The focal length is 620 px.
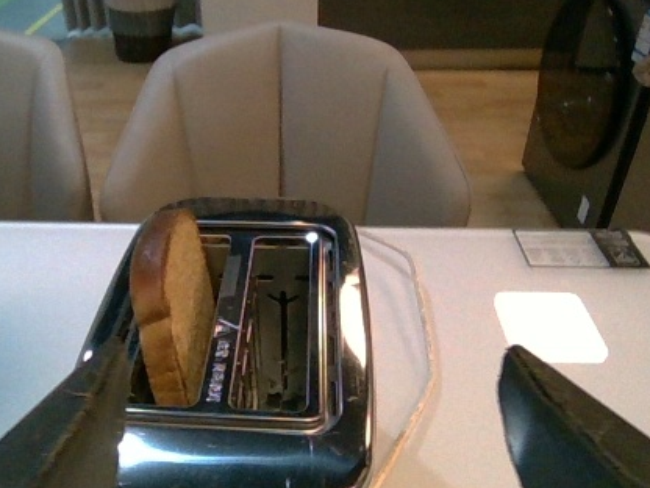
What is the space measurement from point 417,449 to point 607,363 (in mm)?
218

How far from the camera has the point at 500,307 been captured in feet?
2.18

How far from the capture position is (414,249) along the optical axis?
746mm

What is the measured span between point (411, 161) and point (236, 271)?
528 mm

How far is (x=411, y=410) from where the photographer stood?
541mm

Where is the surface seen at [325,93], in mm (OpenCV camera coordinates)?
(0, -217, 893)

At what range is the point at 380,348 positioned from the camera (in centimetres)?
60.1

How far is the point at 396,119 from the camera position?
87.5 centimetres

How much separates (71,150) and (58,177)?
42mm

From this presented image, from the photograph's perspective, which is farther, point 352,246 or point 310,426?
point 352,246

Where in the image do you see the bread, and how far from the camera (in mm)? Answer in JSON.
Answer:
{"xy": [172, 304], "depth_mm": 316}

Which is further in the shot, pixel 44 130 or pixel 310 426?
pixel 44 130

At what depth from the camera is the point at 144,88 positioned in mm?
843

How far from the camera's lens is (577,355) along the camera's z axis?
612mm

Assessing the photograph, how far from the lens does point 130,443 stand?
0.906 ft

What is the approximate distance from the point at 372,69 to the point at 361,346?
61.9cm

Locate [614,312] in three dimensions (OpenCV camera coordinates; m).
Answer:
(0.294, 0.069, 0.668)

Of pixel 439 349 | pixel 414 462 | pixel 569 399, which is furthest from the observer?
pixel 439 349

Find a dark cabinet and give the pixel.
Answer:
(433, 8)
